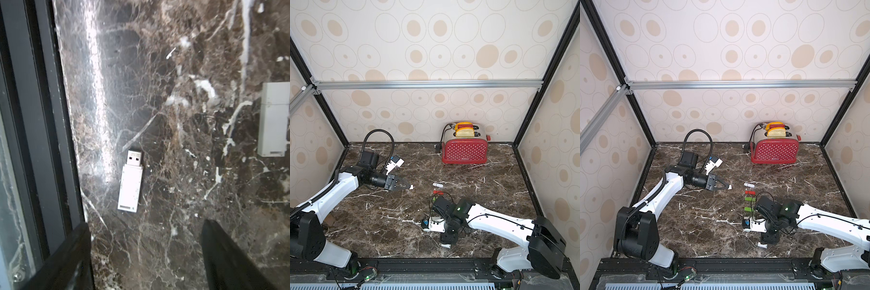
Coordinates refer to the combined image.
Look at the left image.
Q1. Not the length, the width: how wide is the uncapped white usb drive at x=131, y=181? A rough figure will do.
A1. 2 centimetres.

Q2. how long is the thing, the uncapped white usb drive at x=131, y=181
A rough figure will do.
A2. 6 centimetres.

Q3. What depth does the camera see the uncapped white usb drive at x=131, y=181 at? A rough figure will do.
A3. 16 centimetres.

